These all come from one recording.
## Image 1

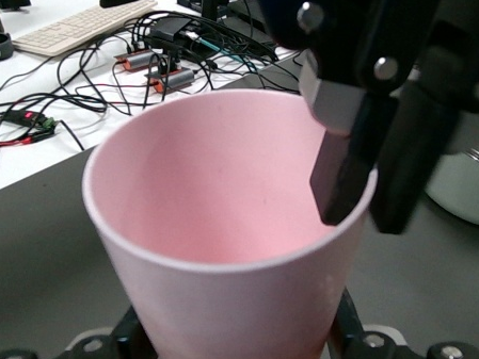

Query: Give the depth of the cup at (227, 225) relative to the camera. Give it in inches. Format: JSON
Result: {"value_in": 6.3}
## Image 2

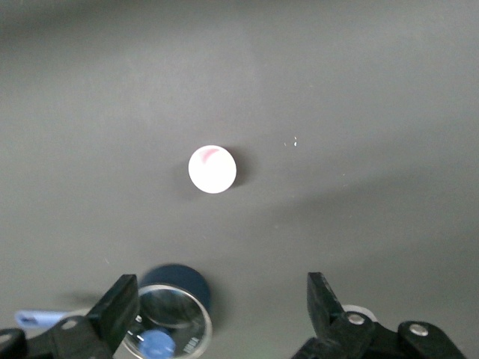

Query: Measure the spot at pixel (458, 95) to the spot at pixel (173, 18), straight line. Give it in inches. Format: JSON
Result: {"value_in": 20.4}
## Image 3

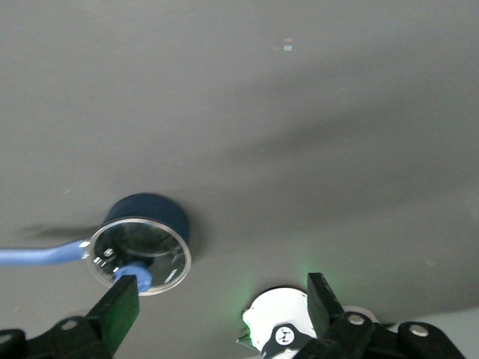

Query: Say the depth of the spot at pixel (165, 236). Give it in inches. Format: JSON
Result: {"value_in": 20.1}
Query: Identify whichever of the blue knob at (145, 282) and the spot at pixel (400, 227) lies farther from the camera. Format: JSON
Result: {"value": "spot at pixel (400, 227)"}
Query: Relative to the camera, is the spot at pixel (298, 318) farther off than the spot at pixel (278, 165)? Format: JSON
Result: {"value": true}
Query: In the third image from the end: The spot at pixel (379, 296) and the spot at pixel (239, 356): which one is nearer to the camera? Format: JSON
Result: {"value": "spot at pixel (239, 356)"}
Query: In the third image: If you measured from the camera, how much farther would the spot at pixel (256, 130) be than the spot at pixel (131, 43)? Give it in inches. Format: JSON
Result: {"value_in": 3.1}
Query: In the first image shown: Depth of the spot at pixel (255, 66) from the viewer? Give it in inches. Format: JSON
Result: {"value_in": 40.1}
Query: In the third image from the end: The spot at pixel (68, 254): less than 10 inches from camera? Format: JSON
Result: {"value": false}
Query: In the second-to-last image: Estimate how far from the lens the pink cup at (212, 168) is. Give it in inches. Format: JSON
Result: {"value_in": 19.3}
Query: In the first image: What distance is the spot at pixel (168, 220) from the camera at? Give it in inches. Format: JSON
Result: {"value_in": 5.7}
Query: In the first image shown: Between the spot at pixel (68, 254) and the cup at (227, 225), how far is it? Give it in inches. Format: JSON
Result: {"value_in": 18.9}
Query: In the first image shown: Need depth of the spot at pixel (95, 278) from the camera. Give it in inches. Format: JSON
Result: {"value_in": 21.9}
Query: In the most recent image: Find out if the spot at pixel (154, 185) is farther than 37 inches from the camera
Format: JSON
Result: {"value": false}
